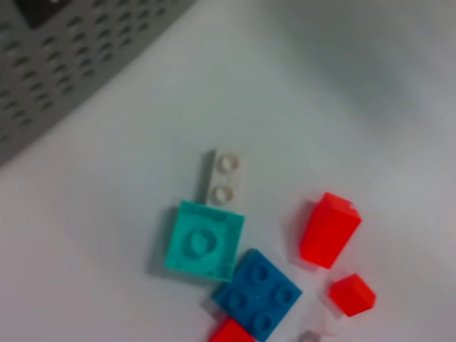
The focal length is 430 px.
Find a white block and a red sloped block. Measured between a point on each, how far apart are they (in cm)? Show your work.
White block: at (224, 195), depth ≈ 21.0 cm
Red sloped block: at (335, 221), depth ≈ 20.7 cm
Difference across the image ≈ 5.4 cm
Depth difference = 21.0 - 20.7 = 0.3 cm
Distance = sqrt(difference across the image^2 + depth difference^2) = sqrt(5.4^2 + 0.3^2) = 5.4 cm
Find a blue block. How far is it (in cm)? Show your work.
Pixel: (258, 296)
Edge pixels: (236, 319), (278, 270)
Span in pixels = sqrt((278 - 236)^2 + (319 - 270)^2) = 65 px
Real span ≈ 3.0 cm
Depth = focal length * real span / span in pixels = 430 * 3.0 / 65 = 19.8 cm
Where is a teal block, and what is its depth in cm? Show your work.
Pixel: (206, 234)
Edge pixels: (197, 274), (213, 208)
Span in pixels = sqrt((213 - 197)^2 + (274 - 208)^2) = 68 px
Real span ≈ 3.2 cm
Depth = focal length * real span / span in pixels = 430 * 3.2 / 68 = 20.2 cm
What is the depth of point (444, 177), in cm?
24.6
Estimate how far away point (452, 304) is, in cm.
23.5
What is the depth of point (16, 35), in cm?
11.8
